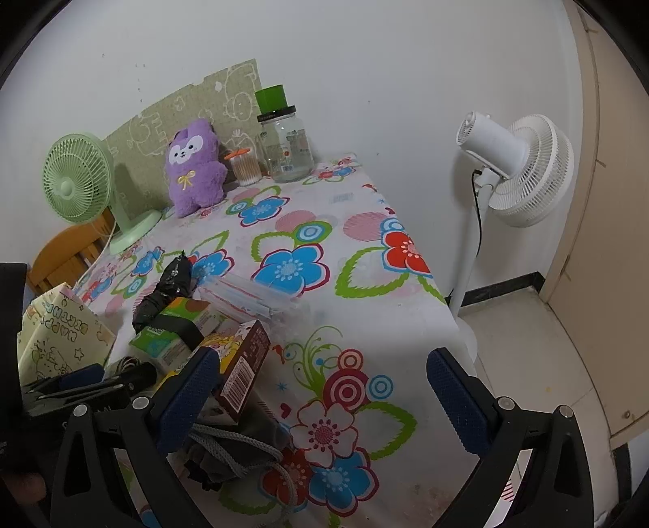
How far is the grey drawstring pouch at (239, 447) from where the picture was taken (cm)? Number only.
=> 9.9
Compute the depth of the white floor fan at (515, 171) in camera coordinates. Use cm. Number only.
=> 37.7
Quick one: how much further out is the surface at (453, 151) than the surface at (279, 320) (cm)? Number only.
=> 34.2
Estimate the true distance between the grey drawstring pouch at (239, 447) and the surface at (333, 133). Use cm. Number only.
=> 59.6
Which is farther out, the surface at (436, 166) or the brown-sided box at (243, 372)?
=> surface at (436, 166)
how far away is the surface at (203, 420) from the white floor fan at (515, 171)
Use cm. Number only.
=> 62.4
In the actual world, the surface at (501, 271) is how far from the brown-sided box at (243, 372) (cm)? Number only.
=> 112.5
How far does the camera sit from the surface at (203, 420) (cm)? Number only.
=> 10.2
